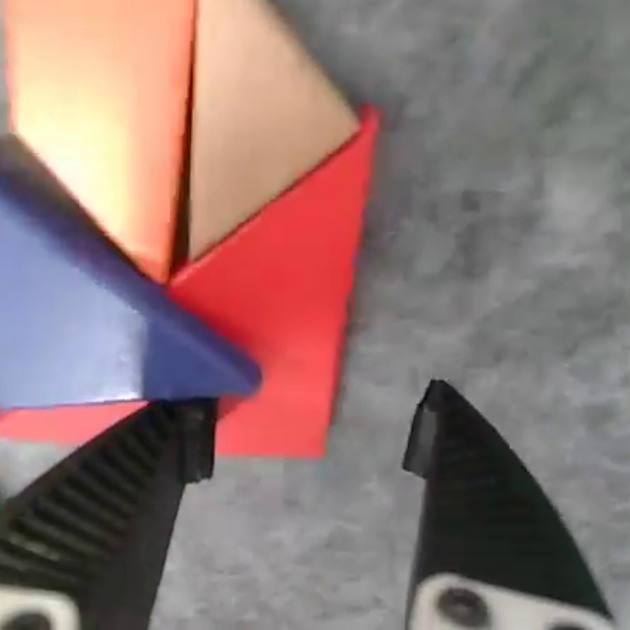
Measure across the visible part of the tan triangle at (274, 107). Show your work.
Physical span ≈ 2.3 cm
Endpoints: (194, 104), (351, 111)
Span in pixels = √((351 − 194)² + (111 − 104)²) = 157 px
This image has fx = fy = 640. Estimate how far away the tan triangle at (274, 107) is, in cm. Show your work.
Depth = focal length × physical span / span in pixels = 640 × 2.3 / 157 = 9.4 cm
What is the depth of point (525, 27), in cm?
9.1
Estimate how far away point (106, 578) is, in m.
0.080
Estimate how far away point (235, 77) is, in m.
0.090
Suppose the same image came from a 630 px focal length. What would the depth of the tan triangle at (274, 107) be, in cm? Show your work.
Depth = focal length × physical span / span in pixels = 630 × 2.3 / 157 = 9.2 cm
